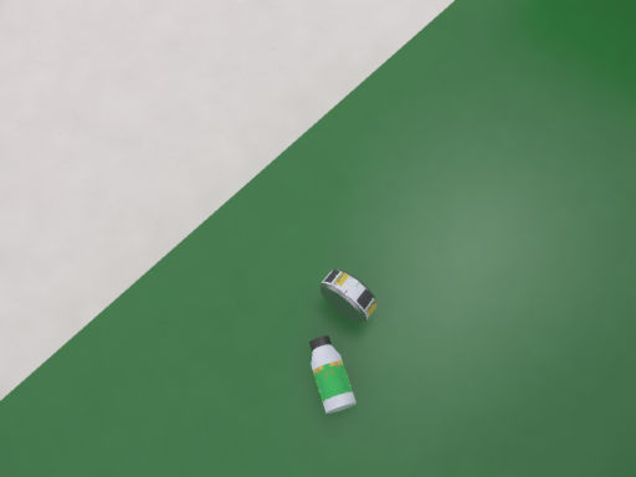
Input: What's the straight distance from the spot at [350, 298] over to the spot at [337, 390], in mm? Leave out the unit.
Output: 125
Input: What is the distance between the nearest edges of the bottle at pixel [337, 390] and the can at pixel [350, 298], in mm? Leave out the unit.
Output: 43
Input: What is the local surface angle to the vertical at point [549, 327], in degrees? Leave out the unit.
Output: 90
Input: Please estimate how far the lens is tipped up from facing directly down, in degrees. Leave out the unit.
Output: 25
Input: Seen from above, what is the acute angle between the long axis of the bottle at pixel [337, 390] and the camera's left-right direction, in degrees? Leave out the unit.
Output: 72
